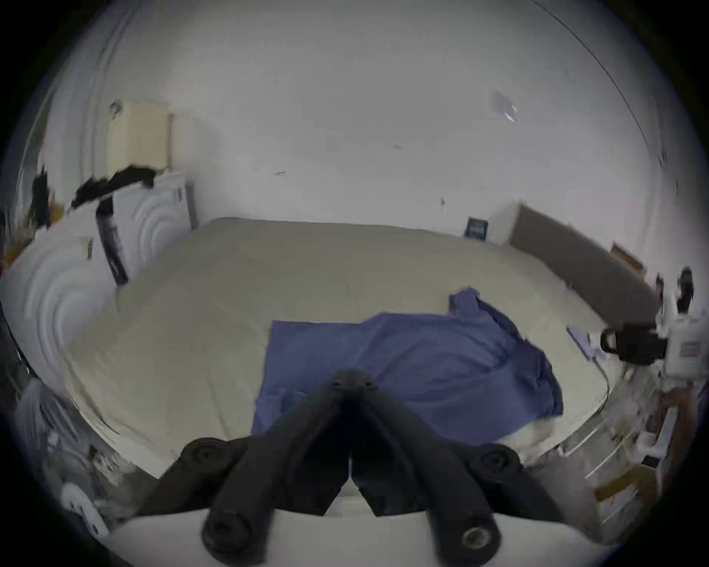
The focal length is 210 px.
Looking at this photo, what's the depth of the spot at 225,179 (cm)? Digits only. 101.0
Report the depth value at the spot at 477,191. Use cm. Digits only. 111.2
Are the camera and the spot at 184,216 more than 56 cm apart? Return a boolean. True
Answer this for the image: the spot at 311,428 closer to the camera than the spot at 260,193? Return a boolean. True
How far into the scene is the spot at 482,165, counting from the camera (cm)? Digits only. 101.4
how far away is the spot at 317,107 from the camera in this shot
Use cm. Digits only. 84.1
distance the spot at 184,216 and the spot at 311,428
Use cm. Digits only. 139.8
